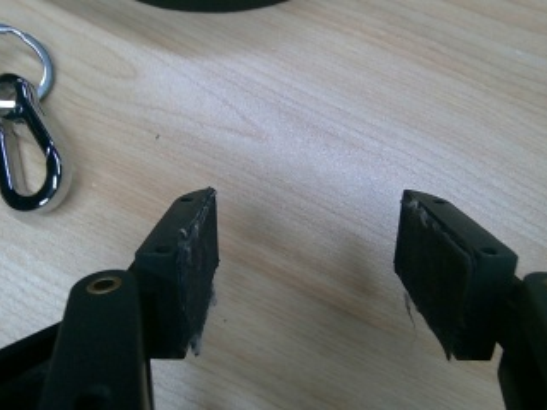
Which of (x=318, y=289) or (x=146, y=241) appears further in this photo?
(x=318, y=289)

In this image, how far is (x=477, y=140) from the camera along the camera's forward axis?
0.13m

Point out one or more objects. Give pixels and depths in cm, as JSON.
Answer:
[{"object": "clip", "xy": [23, 163], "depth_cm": 12.2}]

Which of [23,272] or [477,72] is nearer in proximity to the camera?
[23,272]

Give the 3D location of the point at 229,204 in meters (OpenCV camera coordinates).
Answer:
(-0.014, 0.000, 0.121)

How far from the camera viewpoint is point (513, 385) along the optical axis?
0.209 ft

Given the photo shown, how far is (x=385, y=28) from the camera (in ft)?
0.45

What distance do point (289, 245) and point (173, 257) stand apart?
0.186 feet

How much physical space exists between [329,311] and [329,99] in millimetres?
72

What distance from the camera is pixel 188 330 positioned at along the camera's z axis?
2.80 inches

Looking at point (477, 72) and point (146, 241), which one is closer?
point (146, 241)

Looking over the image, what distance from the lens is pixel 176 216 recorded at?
0.08 metres

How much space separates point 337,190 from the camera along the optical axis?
123 millimetres

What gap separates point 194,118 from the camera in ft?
0.42

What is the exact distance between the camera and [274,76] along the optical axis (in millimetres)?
132

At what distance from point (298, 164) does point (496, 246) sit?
6.9 centimetres

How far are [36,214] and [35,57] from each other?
0.06 meters

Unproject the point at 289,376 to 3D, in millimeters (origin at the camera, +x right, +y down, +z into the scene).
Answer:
(5, 51, 110)
